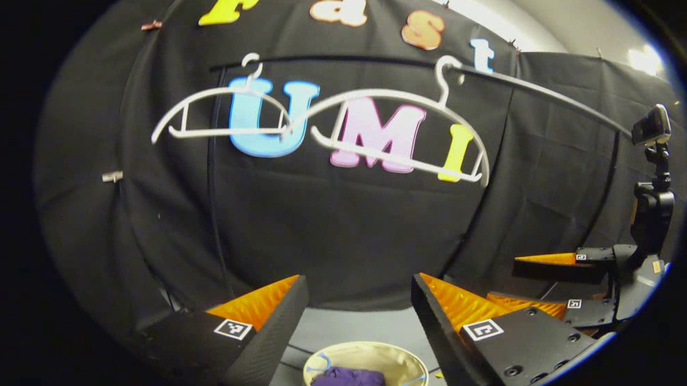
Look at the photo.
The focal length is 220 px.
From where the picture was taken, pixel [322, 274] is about 92.2 cm away.
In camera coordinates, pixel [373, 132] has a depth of 77.9 cm.
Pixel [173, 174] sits 67.3 cm from the camera.
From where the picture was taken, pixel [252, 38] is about 54.9 cm away.
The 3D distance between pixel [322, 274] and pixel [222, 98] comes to 90.3 cm.
